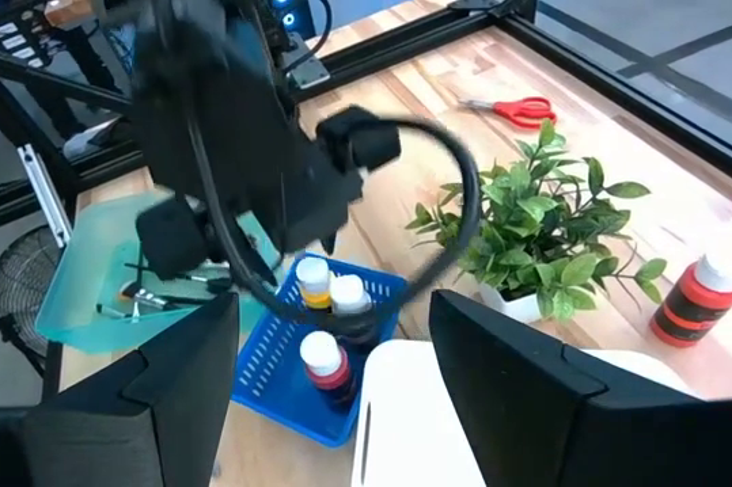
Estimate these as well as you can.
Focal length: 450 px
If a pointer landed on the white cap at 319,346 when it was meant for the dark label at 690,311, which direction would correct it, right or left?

right

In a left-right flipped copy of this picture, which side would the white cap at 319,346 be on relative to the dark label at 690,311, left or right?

right

